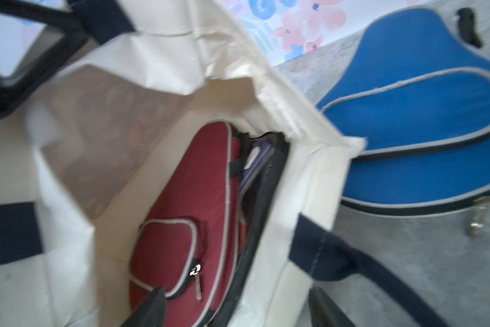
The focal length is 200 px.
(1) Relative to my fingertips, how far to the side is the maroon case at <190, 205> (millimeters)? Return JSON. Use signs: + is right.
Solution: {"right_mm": -75}
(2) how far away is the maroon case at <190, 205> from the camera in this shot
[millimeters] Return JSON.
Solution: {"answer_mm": 284}
